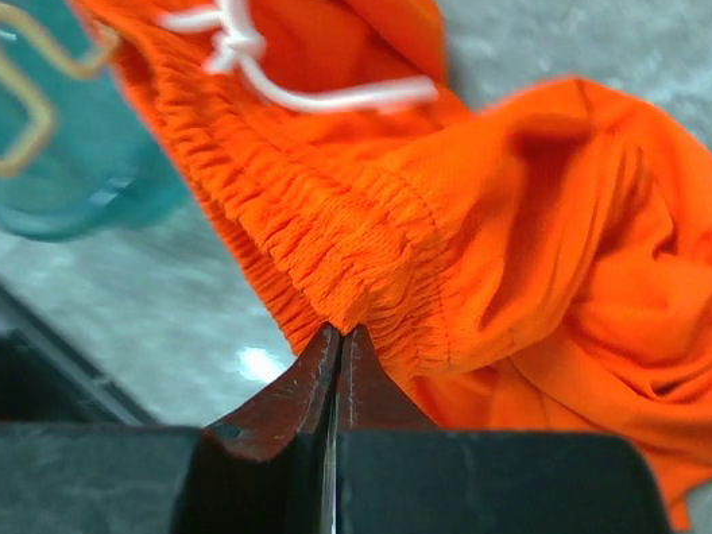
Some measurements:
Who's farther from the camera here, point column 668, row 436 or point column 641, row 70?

point column 641, row 70

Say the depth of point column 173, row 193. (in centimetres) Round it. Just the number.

36

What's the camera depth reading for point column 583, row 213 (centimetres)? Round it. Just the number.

21

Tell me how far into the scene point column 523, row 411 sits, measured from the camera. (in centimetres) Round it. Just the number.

24

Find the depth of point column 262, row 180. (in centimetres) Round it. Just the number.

16

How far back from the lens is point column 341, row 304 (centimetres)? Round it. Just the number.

14

